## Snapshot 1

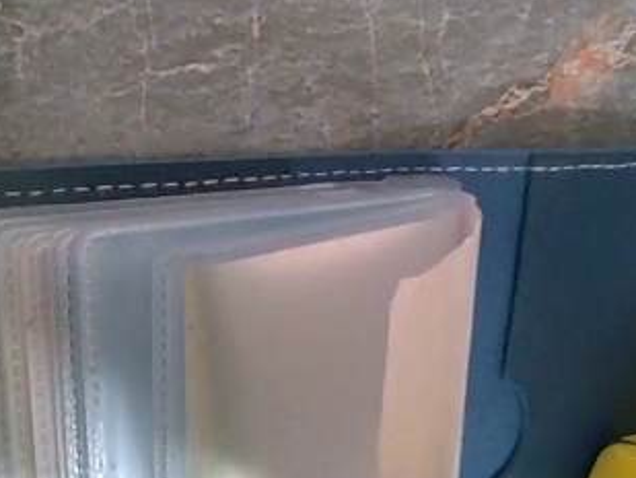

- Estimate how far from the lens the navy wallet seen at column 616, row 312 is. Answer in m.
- roughly 0.157 m
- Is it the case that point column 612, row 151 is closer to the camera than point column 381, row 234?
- no
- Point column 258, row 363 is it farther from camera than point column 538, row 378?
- no
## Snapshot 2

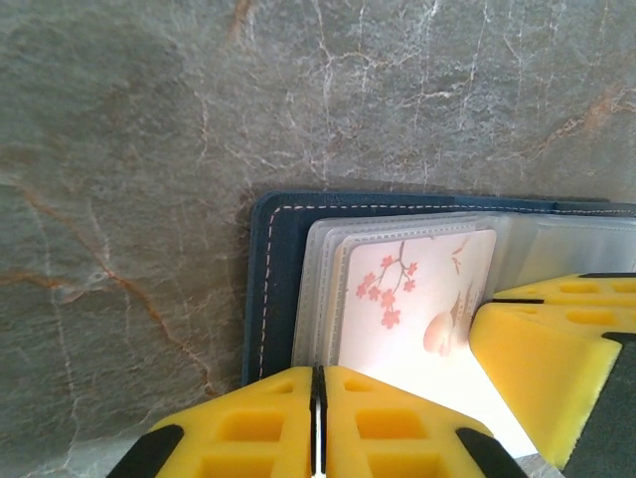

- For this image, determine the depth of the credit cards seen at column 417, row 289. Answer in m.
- roughly 0.099 m
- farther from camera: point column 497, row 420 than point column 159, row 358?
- yes
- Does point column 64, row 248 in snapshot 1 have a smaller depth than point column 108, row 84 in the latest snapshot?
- no
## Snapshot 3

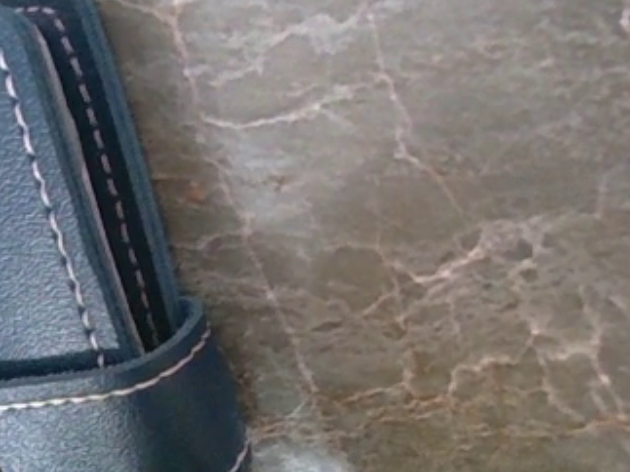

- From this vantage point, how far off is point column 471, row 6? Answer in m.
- roughly 0.075 m
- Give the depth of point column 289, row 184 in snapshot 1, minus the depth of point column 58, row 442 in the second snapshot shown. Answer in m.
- 0.044 m
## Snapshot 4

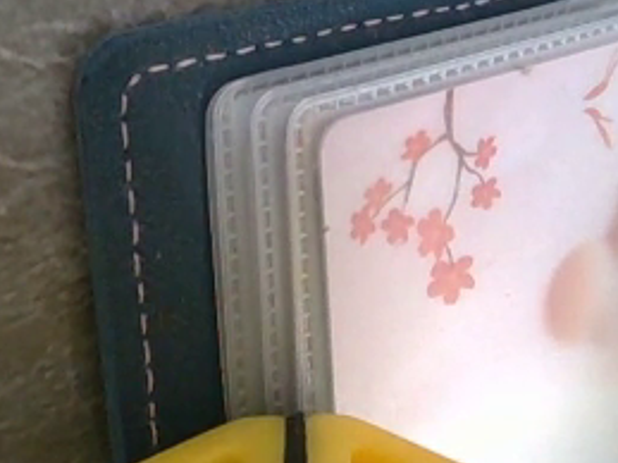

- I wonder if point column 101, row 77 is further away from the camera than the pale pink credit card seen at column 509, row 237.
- no
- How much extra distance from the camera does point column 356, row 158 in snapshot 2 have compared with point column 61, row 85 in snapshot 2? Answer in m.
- roughly 0.030 m
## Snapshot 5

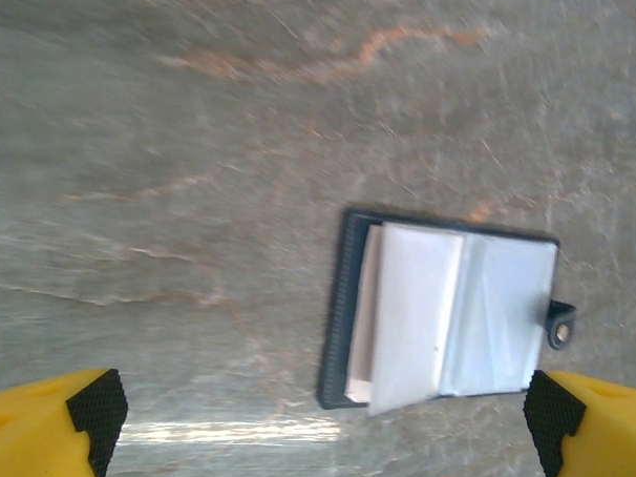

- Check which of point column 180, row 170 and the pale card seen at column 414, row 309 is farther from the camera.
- the pale card seen at column 414, row 309
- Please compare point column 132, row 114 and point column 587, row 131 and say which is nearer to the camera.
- point column 132, row 114
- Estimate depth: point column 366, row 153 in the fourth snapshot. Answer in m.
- roughly 0.087 m
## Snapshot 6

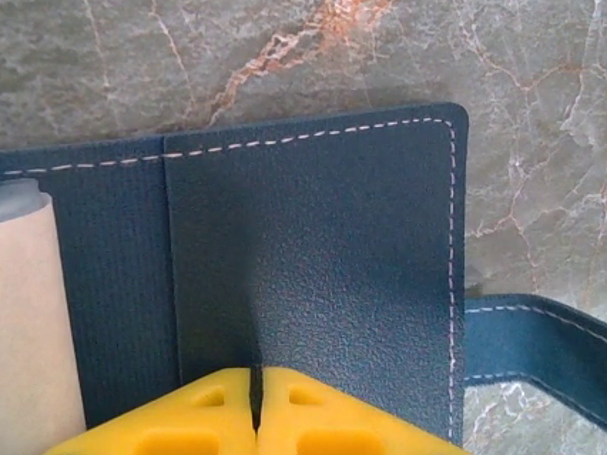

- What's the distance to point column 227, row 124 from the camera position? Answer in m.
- roughly 0.085 m
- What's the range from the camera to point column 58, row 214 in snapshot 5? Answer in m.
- roughly 0.159 m
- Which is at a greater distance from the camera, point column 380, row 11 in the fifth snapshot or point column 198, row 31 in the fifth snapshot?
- point column 380, row 11 in the fifth snapshot
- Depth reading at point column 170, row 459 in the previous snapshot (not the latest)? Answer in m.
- roughly 0.188 m
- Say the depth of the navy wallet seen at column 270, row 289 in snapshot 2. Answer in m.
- roughly 0.085 m
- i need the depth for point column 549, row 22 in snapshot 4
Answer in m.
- roughly 0.101 m
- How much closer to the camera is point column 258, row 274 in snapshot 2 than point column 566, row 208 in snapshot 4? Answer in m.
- 0.023 m
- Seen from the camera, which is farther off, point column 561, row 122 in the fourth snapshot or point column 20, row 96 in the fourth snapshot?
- point column 561, row 122 in the fourth snapshot
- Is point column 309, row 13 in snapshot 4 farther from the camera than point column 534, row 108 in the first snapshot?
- no
